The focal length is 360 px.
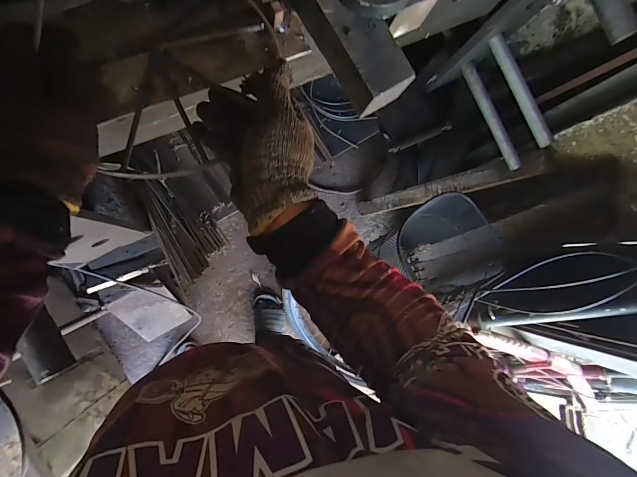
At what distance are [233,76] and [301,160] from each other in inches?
4.70

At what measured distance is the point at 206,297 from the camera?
125.7 cm

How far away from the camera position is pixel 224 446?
24.1 cm

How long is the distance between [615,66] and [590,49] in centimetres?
14.7

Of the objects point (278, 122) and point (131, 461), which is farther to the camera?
point (278, 122)

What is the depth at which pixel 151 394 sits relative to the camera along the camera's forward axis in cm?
30.2

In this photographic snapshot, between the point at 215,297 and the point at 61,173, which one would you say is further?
the point at 215,297

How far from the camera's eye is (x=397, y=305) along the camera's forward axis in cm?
30.7

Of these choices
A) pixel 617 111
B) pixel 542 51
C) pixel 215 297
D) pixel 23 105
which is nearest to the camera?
pixel 23 105

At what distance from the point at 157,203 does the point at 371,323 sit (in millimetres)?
693

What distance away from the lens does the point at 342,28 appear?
0.321 m

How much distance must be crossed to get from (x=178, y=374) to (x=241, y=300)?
96.2 cm

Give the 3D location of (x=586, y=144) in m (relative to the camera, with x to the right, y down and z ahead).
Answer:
(0.593, -0.208, 0.786)

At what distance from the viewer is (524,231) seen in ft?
3.046

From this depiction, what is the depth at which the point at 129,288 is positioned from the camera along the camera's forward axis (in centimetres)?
99.3

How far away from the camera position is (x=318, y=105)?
0.937 m

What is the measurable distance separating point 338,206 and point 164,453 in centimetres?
115.0

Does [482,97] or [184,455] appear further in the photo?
[482,97]

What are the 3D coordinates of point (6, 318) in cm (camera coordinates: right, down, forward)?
(-22.4, 5.8, 25.6)

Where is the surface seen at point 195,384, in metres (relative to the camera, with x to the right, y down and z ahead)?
(-0.109, 0.129, 0.316)

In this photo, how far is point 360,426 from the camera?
0.789 feet

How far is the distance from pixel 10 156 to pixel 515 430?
0.382 meters

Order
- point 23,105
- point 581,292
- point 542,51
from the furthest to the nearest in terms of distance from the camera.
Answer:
point 542,51, point 581,292, point 23,105
